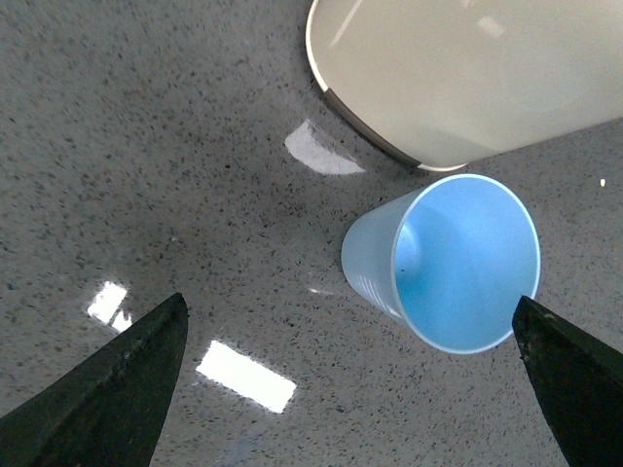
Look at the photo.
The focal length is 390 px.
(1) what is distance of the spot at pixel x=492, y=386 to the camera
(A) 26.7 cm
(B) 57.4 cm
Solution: (A)
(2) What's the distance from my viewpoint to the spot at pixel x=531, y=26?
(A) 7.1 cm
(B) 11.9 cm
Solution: (B)
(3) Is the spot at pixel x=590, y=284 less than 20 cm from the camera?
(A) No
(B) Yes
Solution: (A)
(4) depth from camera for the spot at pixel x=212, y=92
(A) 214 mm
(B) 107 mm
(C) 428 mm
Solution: (A)
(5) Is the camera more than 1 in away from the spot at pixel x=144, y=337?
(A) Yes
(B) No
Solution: (A)
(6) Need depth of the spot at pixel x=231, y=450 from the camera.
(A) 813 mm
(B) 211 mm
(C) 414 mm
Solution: (B)
